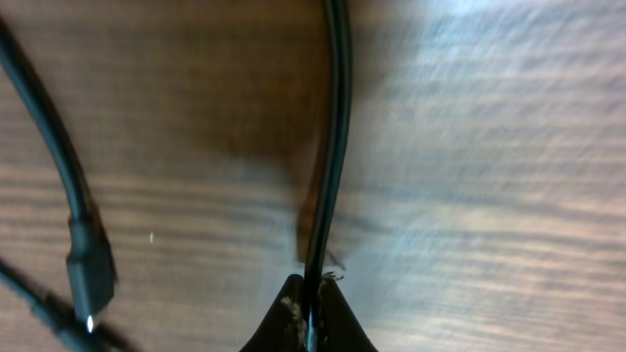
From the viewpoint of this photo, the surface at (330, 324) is 2.5 inches away.
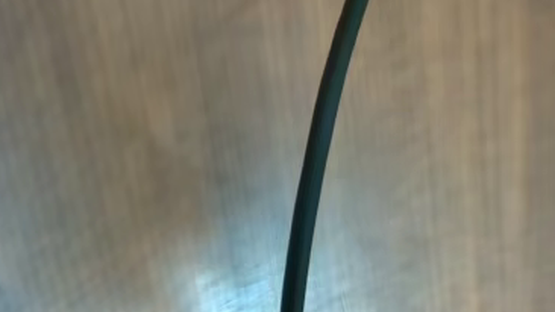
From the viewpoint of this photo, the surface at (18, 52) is 4.6 inches away.
